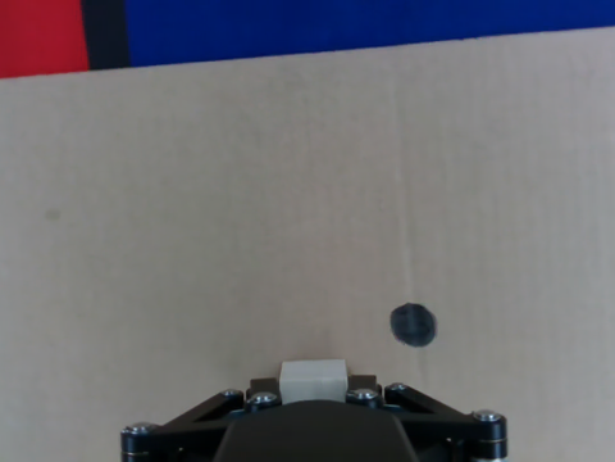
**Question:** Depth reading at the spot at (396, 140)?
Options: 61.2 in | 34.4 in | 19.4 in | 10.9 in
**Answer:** 10.9 in

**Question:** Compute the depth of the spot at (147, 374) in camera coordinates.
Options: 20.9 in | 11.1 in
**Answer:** 11.1 in

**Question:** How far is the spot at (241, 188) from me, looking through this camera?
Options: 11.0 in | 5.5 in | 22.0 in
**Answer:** 11.0 in

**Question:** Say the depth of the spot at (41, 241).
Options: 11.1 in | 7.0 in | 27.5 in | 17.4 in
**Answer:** 11.1 in

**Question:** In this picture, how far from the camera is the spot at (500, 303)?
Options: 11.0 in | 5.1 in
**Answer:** 11.0 in

